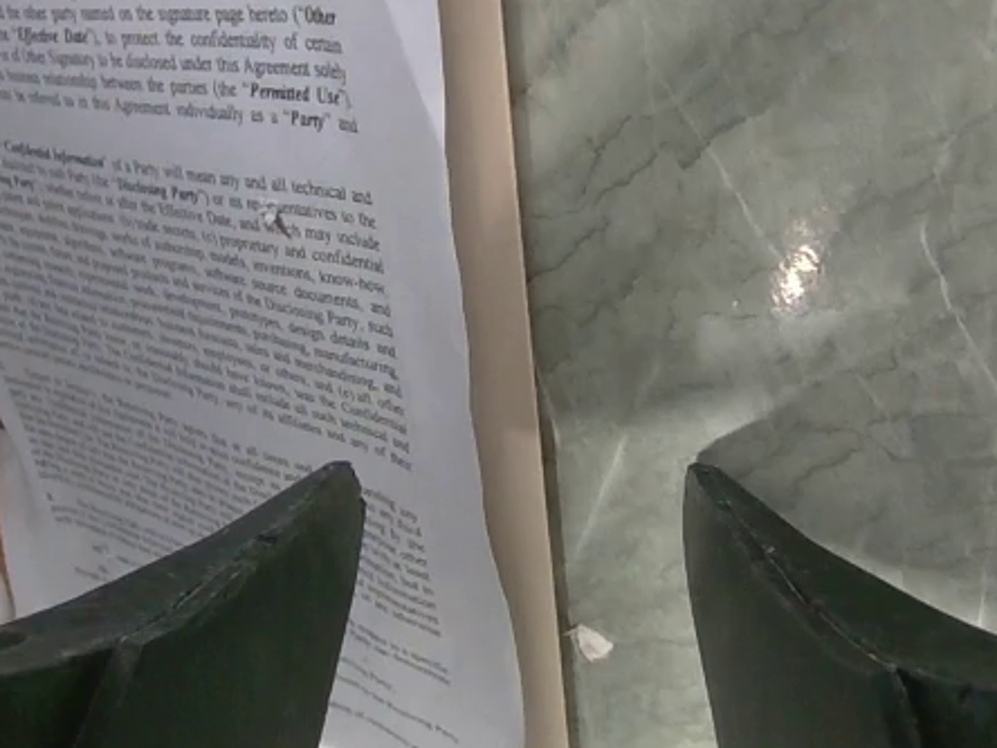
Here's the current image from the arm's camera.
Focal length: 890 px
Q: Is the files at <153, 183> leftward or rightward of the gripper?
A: left
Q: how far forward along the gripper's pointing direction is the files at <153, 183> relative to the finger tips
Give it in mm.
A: about 69 millimeters
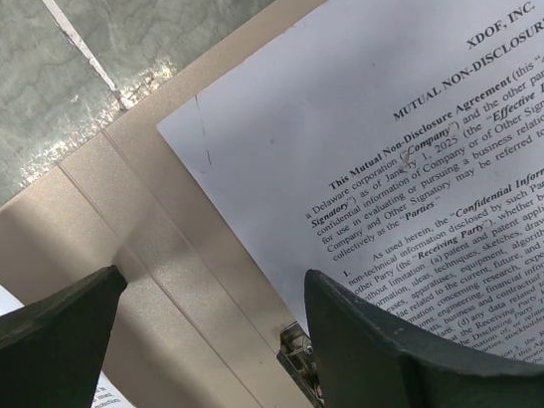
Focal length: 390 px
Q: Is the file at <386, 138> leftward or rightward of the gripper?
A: right
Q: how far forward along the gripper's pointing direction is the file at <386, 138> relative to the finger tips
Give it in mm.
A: about 27 millimeters
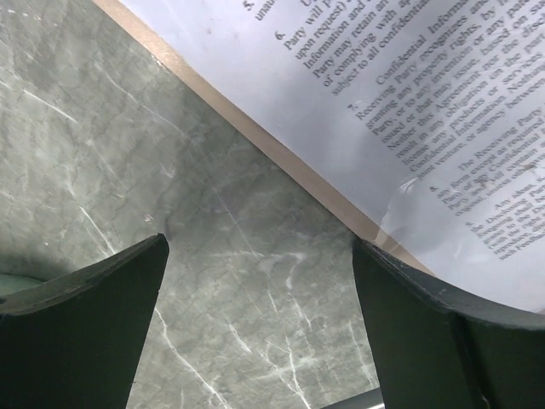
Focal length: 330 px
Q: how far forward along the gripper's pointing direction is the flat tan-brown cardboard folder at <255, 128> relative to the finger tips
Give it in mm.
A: about 20 millimeters
